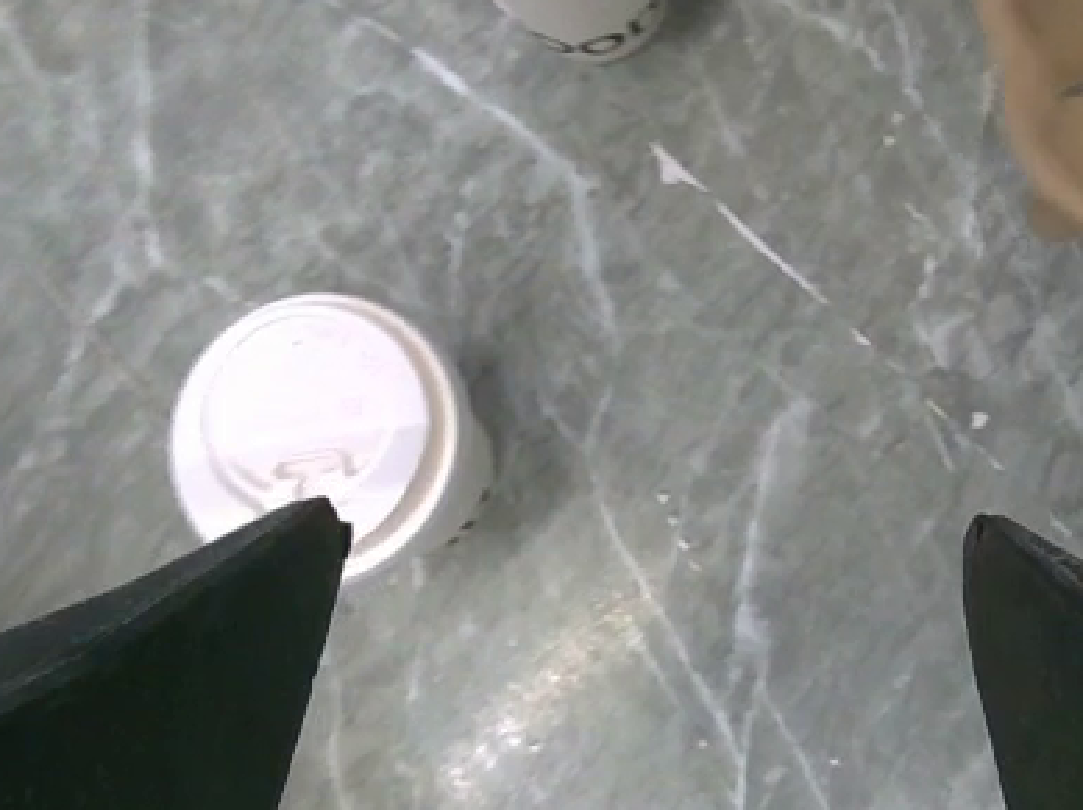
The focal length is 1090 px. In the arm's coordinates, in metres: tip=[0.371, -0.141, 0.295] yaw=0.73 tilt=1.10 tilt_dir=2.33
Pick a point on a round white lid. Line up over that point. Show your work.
Round white lid: pixel (307, 405)
Spot straight below the gripper: (726, 608)
Gap right in the picture: about -0.120 m
Gap up in the picture: about 0.054 m
Picture right, in the arm's axes = (cos(yaw), sin(yaw)) = (cos(0.73), sin(0.73)) = (0.745, 0.667)
Picture up, in the arm's axes = (-sin(yaw), cos(yaw)) = (-0.667, 0.745)
Move = gap right * picture right + gap up * picture up = -0.120 * (0.745, 0.667) + 0.054 * (-0.667, 0.745) = (-0.125, -0.040) m
Target = tip + move = (0.371, -0.141) + (-0.125, -0.040) = (0.246, -0.181) m
Distance to move = sqrt((-0.125)^2 + (-0.040)^2) = 0.131 m
Lined up before moving (within 0.02 m)? 0.131 >= 0.02, so no
